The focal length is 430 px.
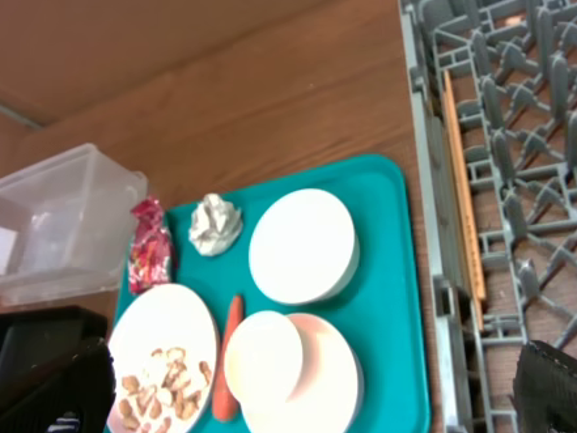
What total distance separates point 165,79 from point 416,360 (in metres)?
0.65

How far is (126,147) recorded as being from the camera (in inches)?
30.03

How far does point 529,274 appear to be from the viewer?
30.1cm

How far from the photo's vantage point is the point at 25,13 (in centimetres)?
70.0

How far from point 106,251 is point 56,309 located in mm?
129

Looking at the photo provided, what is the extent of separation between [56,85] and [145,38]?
0.27 m

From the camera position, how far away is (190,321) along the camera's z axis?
0.51 meters

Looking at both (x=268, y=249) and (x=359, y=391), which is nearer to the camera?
(x=359, y=391)

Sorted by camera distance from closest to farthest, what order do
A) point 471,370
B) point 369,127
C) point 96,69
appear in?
point 471,370, point 369,127, point 96,69

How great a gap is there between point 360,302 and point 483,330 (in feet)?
0.40

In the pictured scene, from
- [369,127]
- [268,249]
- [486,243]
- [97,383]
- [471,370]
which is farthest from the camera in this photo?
[369,127]

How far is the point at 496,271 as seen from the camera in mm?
365

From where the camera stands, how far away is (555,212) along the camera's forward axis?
0.35 meters

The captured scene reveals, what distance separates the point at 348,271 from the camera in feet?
1.33

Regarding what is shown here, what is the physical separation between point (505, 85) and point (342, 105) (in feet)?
0.63

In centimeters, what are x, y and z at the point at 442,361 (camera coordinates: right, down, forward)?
(10.0, 9.4, 27.0)

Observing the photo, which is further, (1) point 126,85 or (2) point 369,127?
(1) point 126,85

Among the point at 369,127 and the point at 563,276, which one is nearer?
the point at 563,276

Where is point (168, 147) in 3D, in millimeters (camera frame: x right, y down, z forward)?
(-193, -112, 696)

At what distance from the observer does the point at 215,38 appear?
0.71 m

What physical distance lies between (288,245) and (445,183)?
17.1cm

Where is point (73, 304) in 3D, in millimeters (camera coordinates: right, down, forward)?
(-328, 134, 671)

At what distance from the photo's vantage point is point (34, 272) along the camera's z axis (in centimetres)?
57.5
